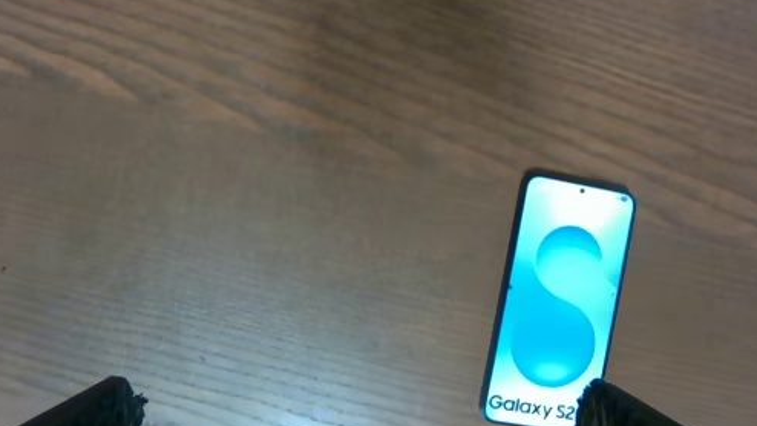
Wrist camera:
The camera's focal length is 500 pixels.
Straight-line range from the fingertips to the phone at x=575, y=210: 25.6 centimetres.
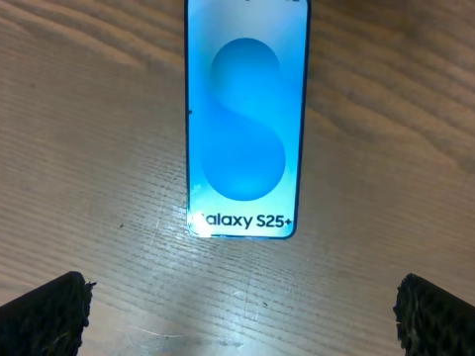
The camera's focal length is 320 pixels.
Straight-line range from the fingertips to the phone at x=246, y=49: 14.9 centimetres.
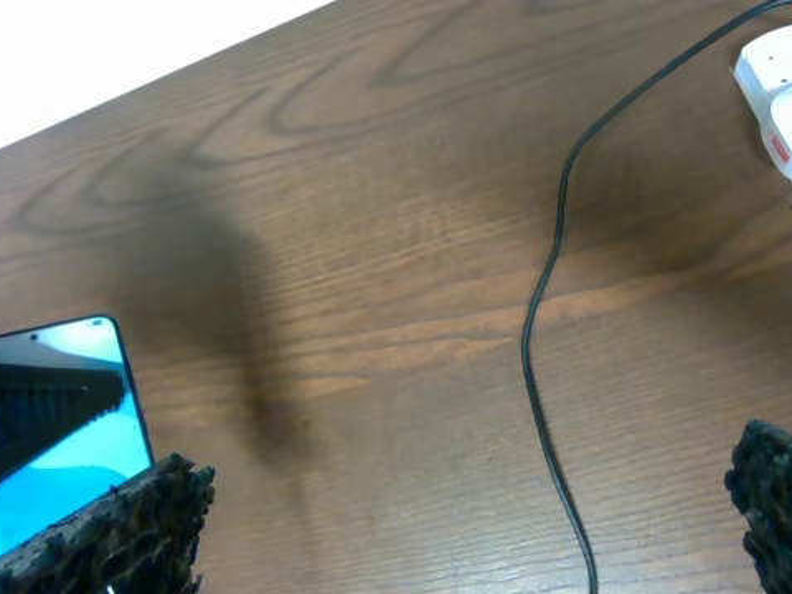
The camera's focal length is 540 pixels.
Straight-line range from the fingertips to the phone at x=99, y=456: 24.5 centimetres.
